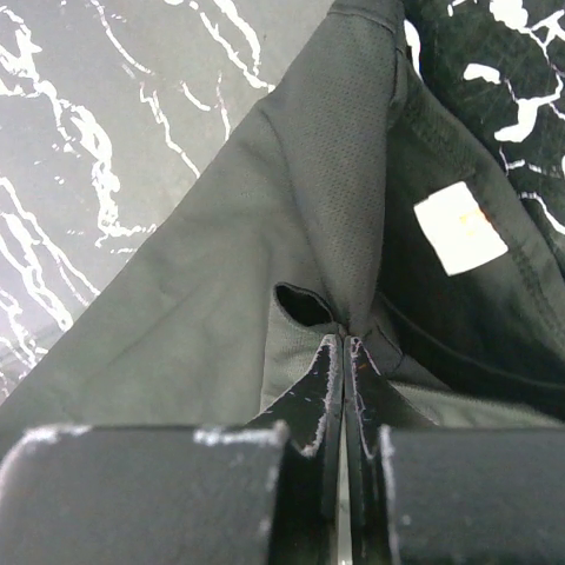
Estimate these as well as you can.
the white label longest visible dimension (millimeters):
32
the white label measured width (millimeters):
23
